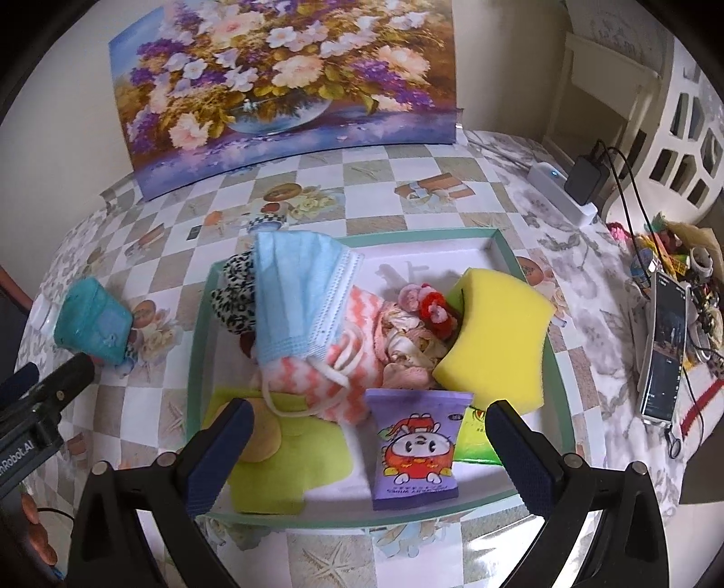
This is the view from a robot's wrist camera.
measured depth of the surface at (182, 141) ... 324 mm
the surface at (392, 239)–the surface at (392, 523) distance ... 235 mm
sensor-to-surface at (310, 451) distance ... 184 mm
